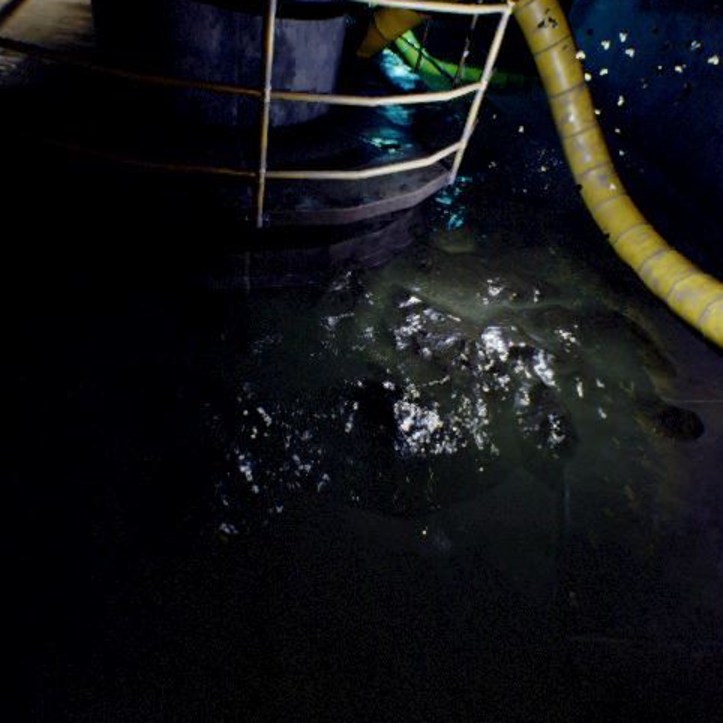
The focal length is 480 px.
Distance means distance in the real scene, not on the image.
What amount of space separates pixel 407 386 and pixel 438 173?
1.90 meters

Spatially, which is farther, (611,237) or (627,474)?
(611,237)

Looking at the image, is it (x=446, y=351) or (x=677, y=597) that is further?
(x=446, y=351)

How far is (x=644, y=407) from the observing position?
3.55 metres

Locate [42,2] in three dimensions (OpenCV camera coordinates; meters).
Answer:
(-3.82, -4.31, 5.32)

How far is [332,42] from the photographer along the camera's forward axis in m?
3.92

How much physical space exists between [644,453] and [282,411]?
2.41m

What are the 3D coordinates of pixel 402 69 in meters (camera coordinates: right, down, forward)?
(0.57, -3.99, 6.21)

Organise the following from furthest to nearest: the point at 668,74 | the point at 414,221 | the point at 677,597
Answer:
the point at 668,74
the point at 414,221
the point at 677,597

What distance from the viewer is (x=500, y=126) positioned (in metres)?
7.84

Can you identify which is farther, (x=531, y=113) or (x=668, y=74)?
(x=531, y=113)

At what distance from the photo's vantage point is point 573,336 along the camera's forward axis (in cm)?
394

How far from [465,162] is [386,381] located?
4.47 meters

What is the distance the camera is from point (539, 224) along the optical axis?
5279mm

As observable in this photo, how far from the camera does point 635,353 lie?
13.2 feet

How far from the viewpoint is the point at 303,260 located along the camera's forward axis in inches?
143

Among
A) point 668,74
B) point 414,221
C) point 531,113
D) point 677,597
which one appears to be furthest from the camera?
point 531,113

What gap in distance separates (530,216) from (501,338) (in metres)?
2.43

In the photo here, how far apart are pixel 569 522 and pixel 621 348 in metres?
1.87

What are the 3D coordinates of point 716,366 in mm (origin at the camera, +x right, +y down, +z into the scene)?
(2849, 28, 3910)

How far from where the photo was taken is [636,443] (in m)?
3.36

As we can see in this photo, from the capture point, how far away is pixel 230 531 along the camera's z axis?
2.52 meters

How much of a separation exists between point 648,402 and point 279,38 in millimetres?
3882
